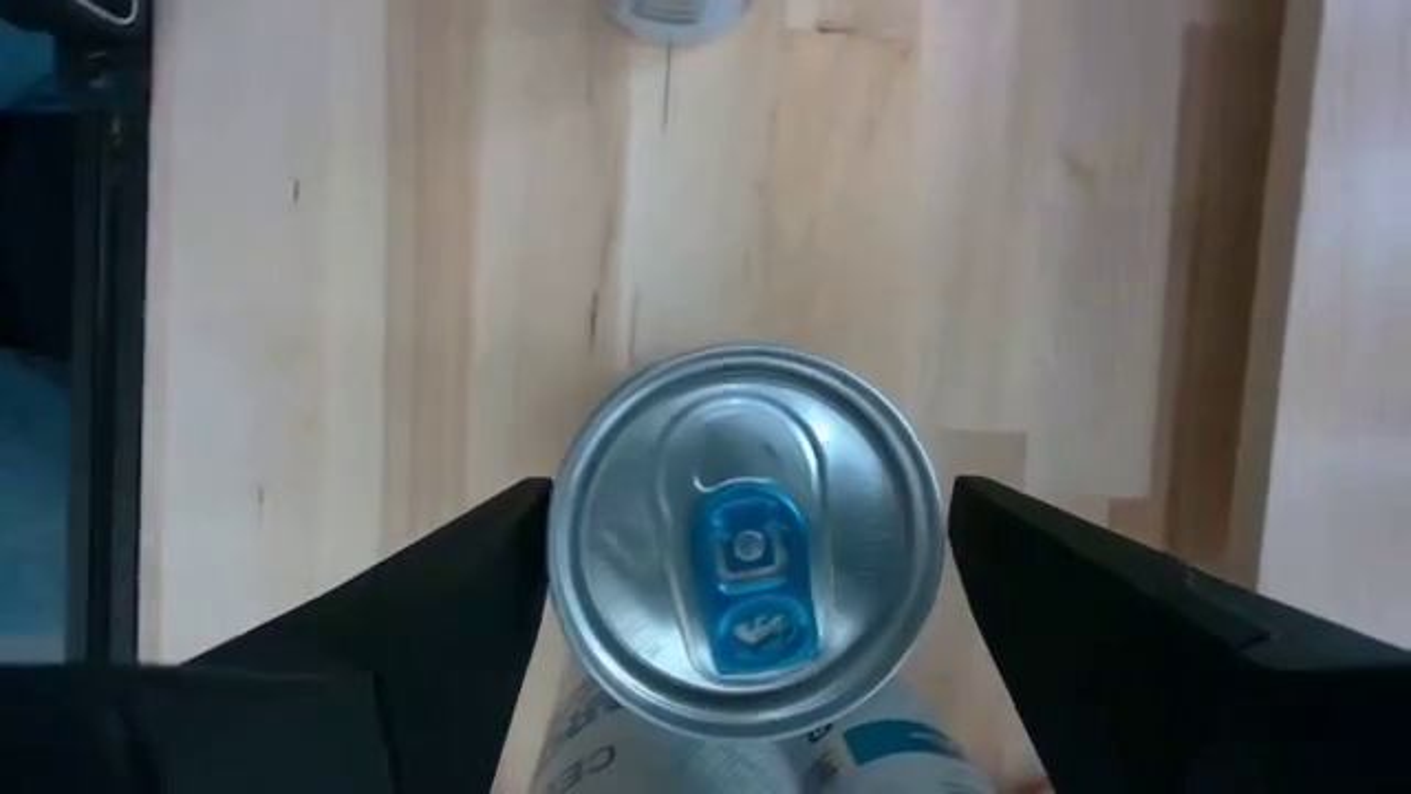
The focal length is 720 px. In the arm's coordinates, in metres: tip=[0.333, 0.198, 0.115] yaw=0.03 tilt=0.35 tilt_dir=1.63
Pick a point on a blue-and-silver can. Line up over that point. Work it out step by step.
Blue-and-silver can: at (750, 541)
Where the gripper would land: (771, 513)
Gap right in the image: about -0.003 m
Gap up in the image: about -0.002 m
Image right, in the arm's axes = (cos(yaw), sin(yaw)) = (cos(0.03), sin(0.03)) = (1.000, 0.030)
Image up, in the arm's axes = (-sin(yaw), cos(yaw)) = (-0.030, 1.000)
Move = gap right * image right + gap up * image up = -0.003 * (1.000, 0.030) + (-0.002) * (-0.030, 1.000) = (-0.003, -0.002) m
Target = tip + move = (0.333, 0.198) + (-0.003, -0.002) = (0.330, 0.196) m
Length of the move = sqrt((-0.003)^2 + (-0.002)^2) = 0.004 m
Lined up already (within 0.02 m)? 0.004 < 0.02, so yes
